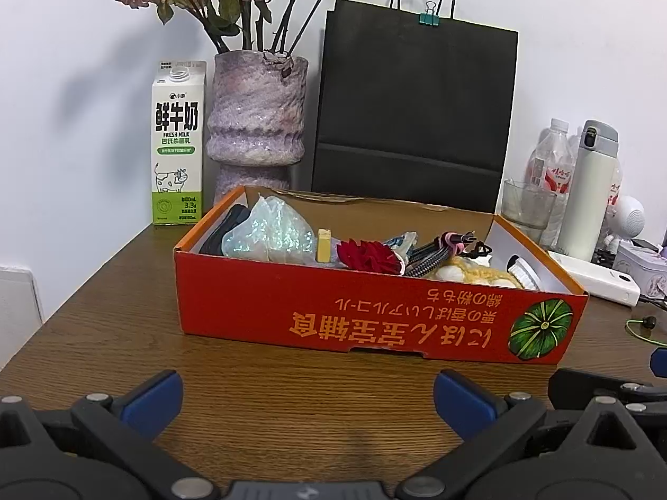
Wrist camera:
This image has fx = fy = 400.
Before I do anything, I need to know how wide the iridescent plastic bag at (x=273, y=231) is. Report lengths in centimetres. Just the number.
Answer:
5.5
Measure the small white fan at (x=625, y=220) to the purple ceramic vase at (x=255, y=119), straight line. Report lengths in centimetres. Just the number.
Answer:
66.1
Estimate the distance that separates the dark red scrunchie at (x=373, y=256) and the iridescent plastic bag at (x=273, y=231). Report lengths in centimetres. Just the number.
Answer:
7.5
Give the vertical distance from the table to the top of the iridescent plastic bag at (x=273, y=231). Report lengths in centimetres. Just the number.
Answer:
10.2
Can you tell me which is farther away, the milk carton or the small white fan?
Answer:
small white fan
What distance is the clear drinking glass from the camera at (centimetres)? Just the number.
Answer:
50.3
